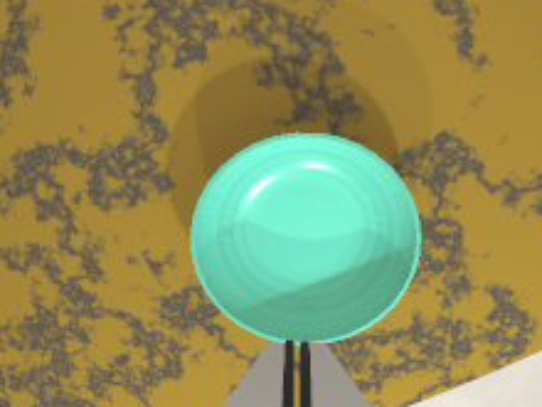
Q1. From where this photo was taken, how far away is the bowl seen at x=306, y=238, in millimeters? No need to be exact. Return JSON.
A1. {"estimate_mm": 391}

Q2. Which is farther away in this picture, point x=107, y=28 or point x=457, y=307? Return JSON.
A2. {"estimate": "point x=457, y=307"}

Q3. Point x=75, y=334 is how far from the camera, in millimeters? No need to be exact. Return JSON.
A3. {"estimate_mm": 433}

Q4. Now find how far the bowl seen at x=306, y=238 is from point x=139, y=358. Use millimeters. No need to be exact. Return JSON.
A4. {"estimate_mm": 172}

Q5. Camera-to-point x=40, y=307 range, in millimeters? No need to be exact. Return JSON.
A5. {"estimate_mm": 427}

